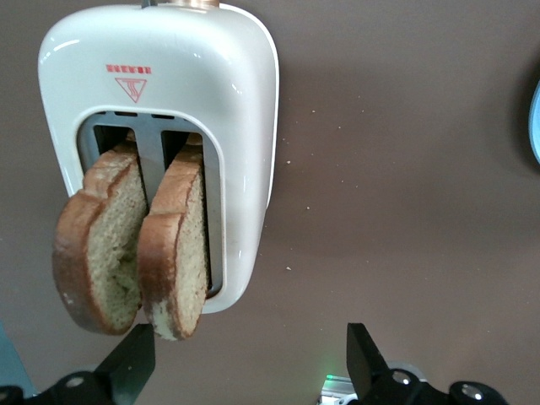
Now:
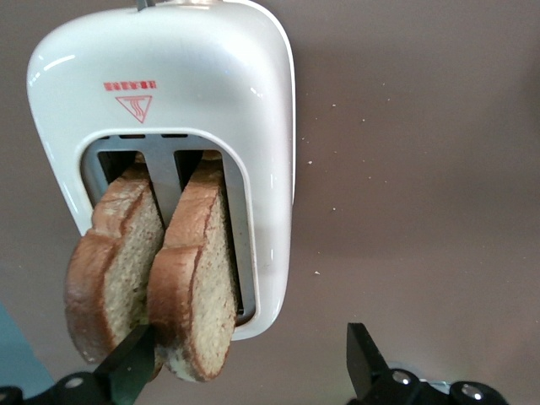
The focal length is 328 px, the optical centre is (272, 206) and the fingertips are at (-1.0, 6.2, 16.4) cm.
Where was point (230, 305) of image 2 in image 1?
[203, 278]
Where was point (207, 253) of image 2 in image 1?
[187, 221]
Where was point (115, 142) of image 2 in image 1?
[110, 117]
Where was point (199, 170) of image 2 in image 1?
[183, 152]
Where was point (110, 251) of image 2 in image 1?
[97, 208]
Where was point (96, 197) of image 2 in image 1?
[88, 165]
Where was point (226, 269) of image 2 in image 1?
[201, 244]
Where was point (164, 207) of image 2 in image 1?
[149, 181]
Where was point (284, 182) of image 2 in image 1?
[257, 169]
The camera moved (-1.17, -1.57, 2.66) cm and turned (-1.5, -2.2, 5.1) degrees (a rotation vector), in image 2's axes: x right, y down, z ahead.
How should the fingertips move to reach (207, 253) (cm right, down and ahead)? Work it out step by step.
Same point in image 1: (187, 221)
Lens distortion: small
With the camera's turn undone = (187, 221) rotated by (1.5, 2.2, -5.1) degrees = (202, 219)
Parallax in y = 219 - 253 = -34 px
Pixels from centre = 219 - 206 = 13 px
Depth = (focal length * move down - pixels from centre * move ahead) / parallax = (328 * (-1.57) - 13 * 2.66) / (-34) = (-514.96 - 34.58) / (-34) = -549.54 / (-34) = 16.2 cm
Right of the camera = (x - centre x) * depth / focal length = (207 - 272) * 16.2 / 328 = -3.2 cm
Down from the camera = (y - centre y) * depth / focal length = (253 - 206) * 16.2 / 328 = 2.3 cm
From the fingertips = (right, down, depth) - fingertips = (-3.2, 2.3, 16.2) - (-1.0, 6.2, 16.4) = (-2.2, -3.9, -0.2) cm
Between the fingers? no
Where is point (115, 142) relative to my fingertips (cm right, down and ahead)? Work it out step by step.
Same point in image 1: (110, 117)
Lens distortion: small
With the camera's turn undone = (110, 117) rotated by (1.5, 2.2, -5.1) degrees = (117, 124)
Parallax in y = 124 - 142 = -18 px
Pixels from centre = 124 - 206 = -82 px
Depth = (focal length * move down - pixels from centre * move ahead) / parallax = (328 * (-1.57) - (-82) * 2.66) / (-18) = (-514.96 - (-218.12)) / (-18) = -296.84 / (-18) = 16.5 cm
Right of the camera = (x - centre x) * depth / focal length = (115 - 272) * 16.5 / 328 = -7.9 cm
Down from the camera = (y - centre y) * depth / focal length = (142 - 206) * 16.5 / 328 = -3.2 cm
From the fingertips = (right, down, depth) - fingertips = (-7.9, -3.2, 16.5) - (-1.0, 6.2, 16.4) = (-6.9, -9.4, 0.1) cm
Between the fingers? no
